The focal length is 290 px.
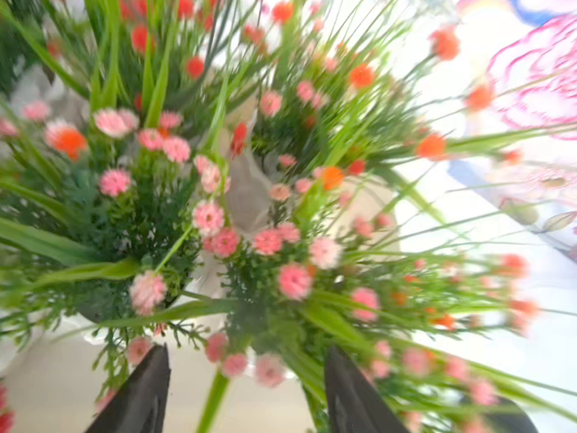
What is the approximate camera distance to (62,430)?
17.5 centimetres

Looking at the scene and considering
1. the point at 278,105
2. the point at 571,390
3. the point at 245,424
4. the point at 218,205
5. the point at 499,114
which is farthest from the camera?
the point at 571,390

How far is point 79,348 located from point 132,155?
0.541ft

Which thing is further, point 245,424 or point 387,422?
point 245,424

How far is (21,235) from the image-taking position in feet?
0.248

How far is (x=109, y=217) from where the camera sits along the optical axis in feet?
0.327

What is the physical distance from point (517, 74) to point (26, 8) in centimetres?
41.6

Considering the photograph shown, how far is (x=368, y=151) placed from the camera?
15.8 cm

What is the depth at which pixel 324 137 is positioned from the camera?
0.521 ft

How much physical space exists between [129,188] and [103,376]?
0.164 metres

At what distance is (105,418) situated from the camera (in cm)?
6.2

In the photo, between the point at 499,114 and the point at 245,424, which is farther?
the point at 499,114

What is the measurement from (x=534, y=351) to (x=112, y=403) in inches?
19.01

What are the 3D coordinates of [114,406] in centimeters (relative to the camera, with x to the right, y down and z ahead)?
(-4.2, 4.2, 6.5)

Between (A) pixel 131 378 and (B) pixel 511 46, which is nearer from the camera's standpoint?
(A) pixel 131 378

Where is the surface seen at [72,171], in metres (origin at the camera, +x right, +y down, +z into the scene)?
(-0.074, -0.014, 0.089)

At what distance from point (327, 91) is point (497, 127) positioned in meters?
0.320

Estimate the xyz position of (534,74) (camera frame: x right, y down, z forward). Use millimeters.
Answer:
(246, -137, 324)

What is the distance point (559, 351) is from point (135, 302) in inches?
20.63

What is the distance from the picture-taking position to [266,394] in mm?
239

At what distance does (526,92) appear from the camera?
1.117 ft

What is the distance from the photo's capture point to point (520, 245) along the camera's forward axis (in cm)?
45.5

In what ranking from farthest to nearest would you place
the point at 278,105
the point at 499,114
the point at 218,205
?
the point at 499,114 → the point at 278,105 → the point at 218,205
